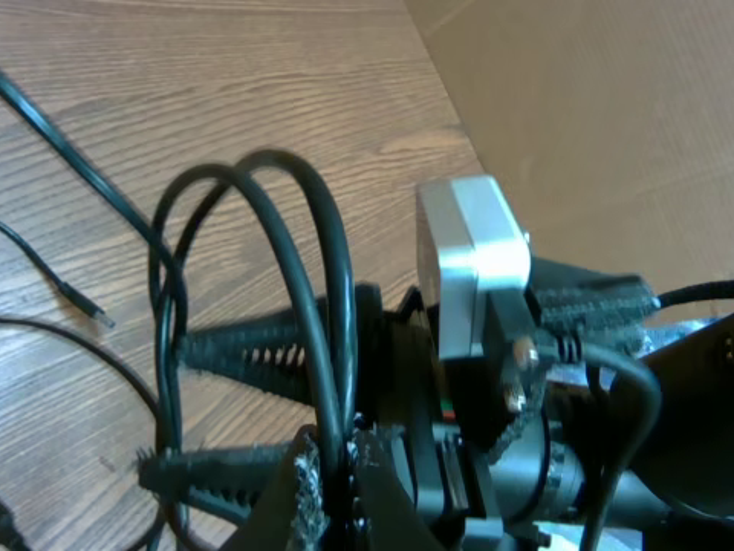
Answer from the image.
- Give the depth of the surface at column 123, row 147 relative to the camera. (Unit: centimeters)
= 43
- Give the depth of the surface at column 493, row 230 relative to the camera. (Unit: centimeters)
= 13
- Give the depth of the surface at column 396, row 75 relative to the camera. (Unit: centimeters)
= 77
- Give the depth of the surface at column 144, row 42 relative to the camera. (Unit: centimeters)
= 47
